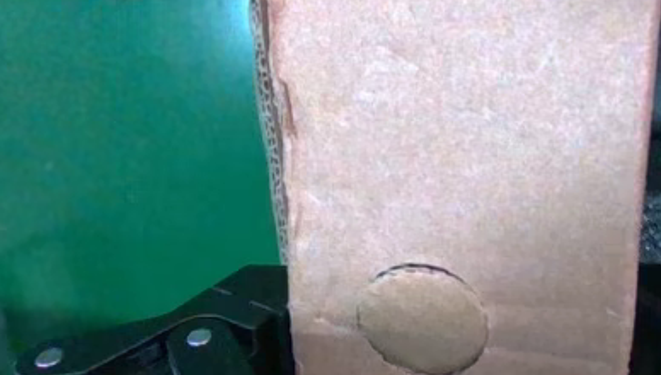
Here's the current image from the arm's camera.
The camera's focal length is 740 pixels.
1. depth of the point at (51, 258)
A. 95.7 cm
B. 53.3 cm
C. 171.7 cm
C
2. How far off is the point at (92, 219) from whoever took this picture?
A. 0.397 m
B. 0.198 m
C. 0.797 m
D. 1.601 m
D
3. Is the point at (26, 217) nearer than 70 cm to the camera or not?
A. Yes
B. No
B
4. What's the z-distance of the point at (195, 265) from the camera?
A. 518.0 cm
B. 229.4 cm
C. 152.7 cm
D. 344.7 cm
C
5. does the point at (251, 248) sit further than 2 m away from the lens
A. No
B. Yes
A
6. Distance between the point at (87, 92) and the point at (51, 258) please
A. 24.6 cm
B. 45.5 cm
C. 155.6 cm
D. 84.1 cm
B
